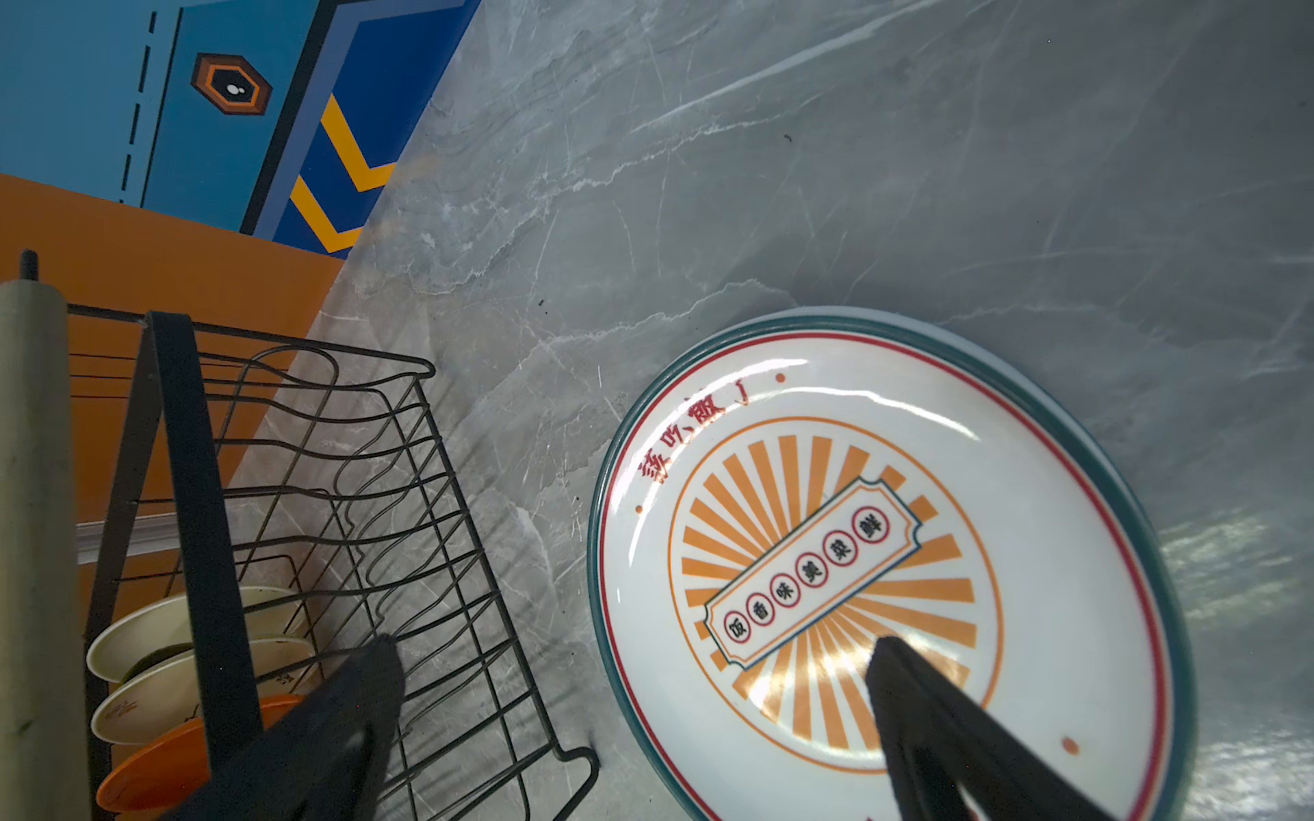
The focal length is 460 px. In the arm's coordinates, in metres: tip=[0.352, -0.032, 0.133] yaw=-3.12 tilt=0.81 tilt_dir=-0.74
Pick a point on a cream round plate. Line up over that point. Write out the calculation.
Cream round plate: at (851, 486)
Spot straight below the gripper: (787, 559)
Gap right in the picture ≈ 0.022 m
Gap up in the picture ≈ 0.027 m
Picture right, in the arm's axes = (cos(yaw), sin(yaw)) = (cos(-3.12), sin(-3.12)) = (-1.000, -0.022)
Picture up, in the arm's axes = (-sin(yaw), cos(yaw)) = (0.022, -1.000)
Move = gap right × picture right + gap up × picture up = 0.022 × (-1.000, -0.022) + 0.027 × (0.022, -1.000) = (-0.021, -0.027) m
New position = tip + move = (0.352, -0.032) + (-0.021, -0.027) = (0.331, -0.059) m
Length of the move = √((-0.021)² + (-0.027)²) = 0.034 m
Already lined up (within 0.02 m)? 0.034 ≥ 0.02, so no
